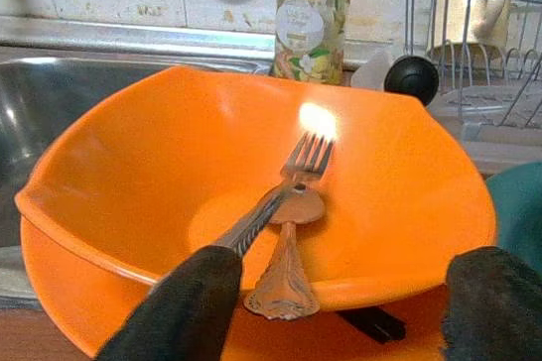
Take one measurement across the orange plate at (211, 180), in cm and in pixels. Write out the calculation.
Real size ≈ 17.8 cm
Edge pixels: (44, 157), (495, 221)
Size in pixels = √((495 − 44)² + (221 − 157)²) = 456 px
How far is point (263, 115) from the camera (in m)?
0.26
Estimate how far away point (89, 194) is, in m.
0.17
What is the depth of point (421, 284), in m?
0.13
